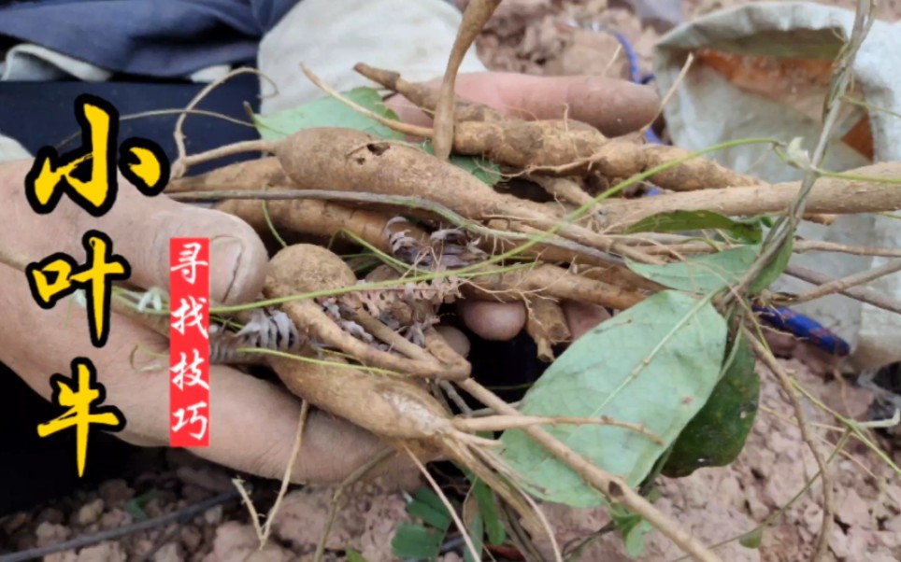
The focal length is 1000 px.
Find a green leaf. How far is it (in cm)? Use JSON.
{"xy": [622, 388], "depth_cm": 22.2}
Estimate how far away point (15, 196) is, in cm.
26.0
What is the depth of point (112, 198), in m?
0.25
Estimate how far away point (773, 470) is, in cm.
33.3
